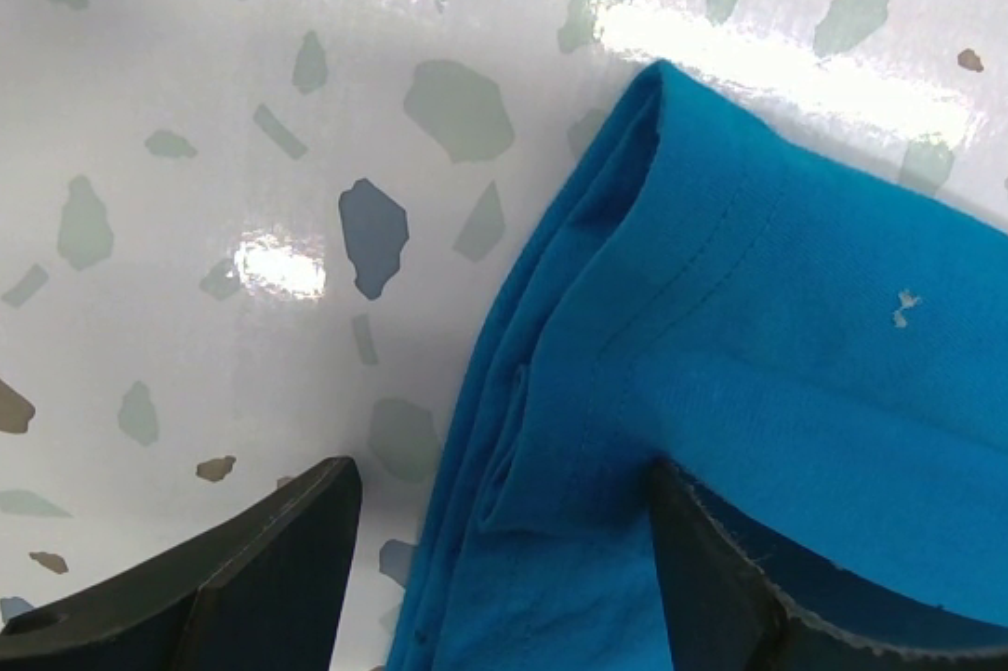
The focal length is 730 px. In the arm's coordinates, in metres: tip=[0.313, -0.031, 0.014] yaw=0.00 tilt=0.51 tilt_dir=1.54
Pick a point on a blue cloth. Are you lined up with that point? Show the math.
Blue cloth: at (895, 383)
Going straight down, the gripper lands at: (502, 473)
Gap right in the picture ≈ 0.078 m
Gap up in the picture ≈ 0.019 m
Picture right, in the arm's axes = (cos(yaw), sin(yaw)) = (cos(0.00), sin(0.00)) = (1.000, 0.000)
Picture up, in the arm's axes = (-sin(yaw), cos(yaw)) = (0.000, 1.000)
Move = gap right × picture right + gap up × picture up = 0.078 × (1.000, 0.000) + 0.019 × (0.000, 1.000) = (0.078, 0.019) m
New position = tip + move = (0.313, -0.031) + (0.078, 0.019) = (0.391, -0.012) m
Distance to move = √(0.078² + 0.019²) = 0.080 m
Lined up (within 0.02 m)? 0.080 ≥ 0.02, so no
